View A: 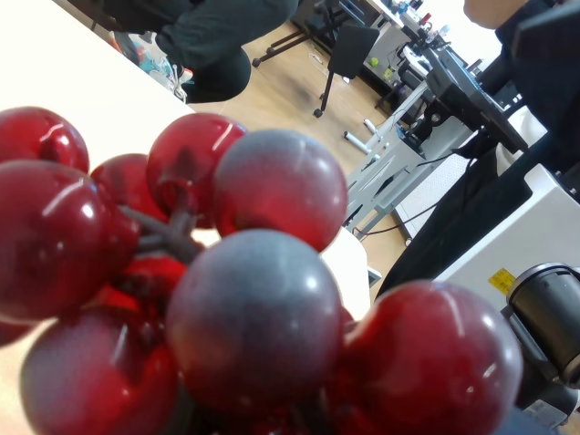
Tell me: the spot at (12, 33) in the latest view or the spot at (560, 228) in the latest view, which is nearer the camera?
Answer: spot at (12, 33) in the latest view
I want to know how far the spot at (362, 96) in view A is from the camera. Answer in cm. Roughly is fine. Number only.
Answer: 476
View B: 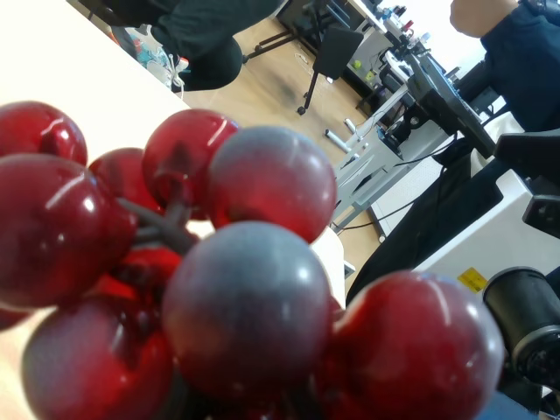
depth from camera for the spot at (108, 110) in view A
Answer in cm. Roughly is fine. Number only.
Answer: 57
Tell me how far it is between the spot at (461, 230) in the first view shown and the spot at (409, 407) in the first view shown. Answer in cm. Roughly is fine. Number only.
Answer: 87
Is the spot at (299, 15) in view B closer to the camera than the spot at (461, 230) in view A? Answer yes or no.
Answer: no
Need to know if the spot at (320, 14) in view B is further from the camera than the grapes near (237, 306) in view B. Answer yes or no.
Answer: yes
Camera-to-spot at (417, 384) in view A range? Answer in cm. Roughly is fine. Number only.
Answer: 7
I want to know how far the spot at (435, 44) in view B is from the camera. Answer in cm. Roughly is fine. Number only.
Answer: 394
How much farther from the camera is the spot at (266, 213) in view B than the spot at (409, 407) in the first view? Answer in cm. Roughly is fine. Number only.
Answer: 3
